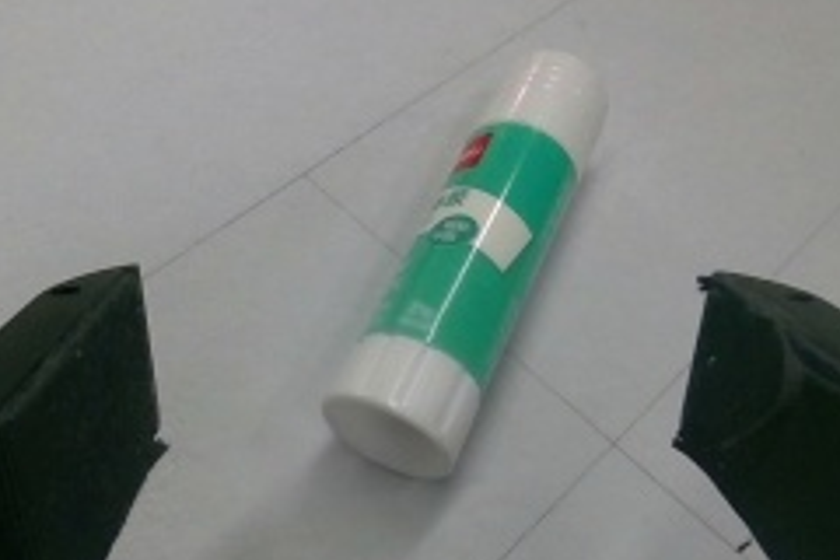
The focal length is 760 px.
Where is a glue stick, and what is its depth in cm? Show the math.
Position in the image: (474, 264)
Edge pixels: (419, 232), (529, 287)
Apparent span = sqrt((529 - 419)^2 + (287 - 232)^2) = 123 px
Real span: about 2.3 cm
Depth = focal length * real span / apparent span = 760 * 2.3 / 123 = 14.2 cm
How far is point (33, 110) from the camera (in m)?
0.185
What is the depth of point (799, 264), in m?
0.171
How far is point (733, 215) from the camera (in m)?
0.177
